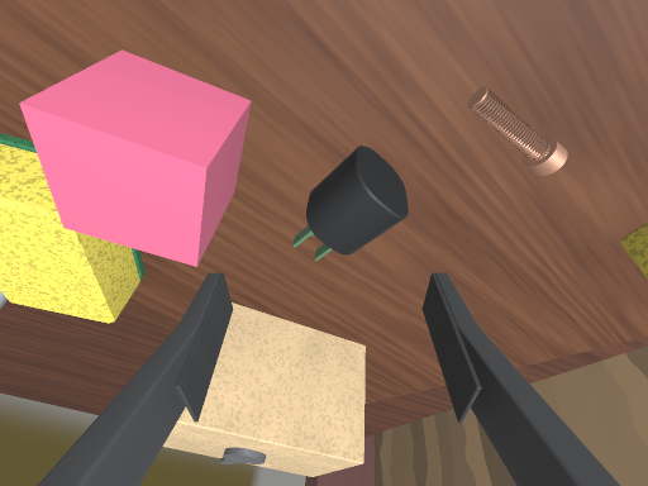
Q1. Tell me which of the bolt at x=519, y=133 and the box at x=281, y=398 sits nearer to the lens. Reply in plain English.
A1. That's the bolt.

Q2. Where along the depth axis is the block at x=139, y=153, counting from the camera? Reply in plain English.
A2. It's 8.9 cm away.

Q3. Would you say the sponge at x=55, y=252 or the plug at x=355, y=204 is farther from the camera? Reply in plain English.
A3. It would be the sponge.

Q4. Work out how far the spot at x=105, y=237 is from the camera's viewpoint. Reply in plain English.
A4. The depth is 11.6 cm.

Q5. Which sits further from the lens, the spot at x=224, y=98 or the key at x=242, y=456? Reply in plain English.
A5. The key at x=242, y=456, it's more distant.

